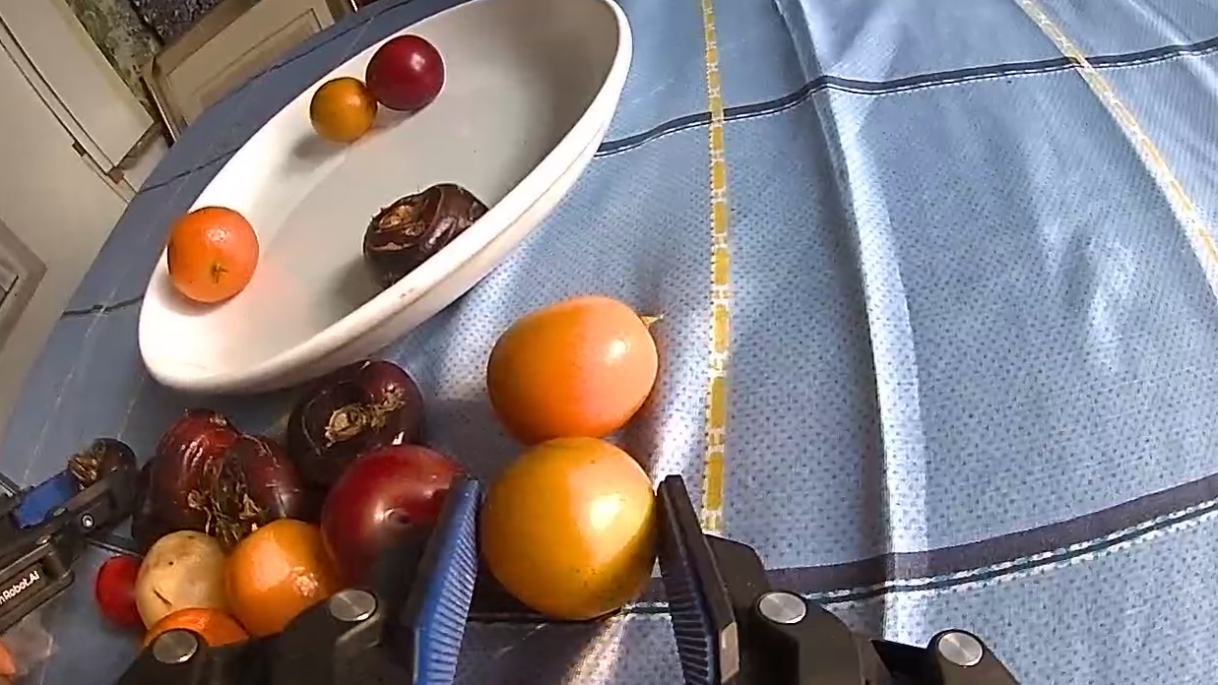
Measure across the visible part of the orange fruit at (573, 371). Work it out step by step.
Real size ≈ 3.9 cm
Opposite edges: (491, 401), (654, 342)
Size in pixels = √((654 − 491)² + (401 − 342)²) = 173 px
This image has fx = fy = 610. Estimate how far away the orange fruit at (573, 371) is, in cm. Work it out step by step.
Depth = focal length × real size / size in pixels = 610 × 3.9 / 173 = 13.8 cm
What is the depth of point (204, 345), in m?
0.228
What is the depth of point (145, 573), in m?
0.143
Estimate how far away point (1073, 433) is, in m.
0.098
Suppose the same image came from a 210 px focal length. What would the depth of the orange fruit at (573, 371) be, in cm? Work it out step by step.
Depth = focal length × real size / size in pixels = 210 × 3.9 / 173 = 4.7 cm
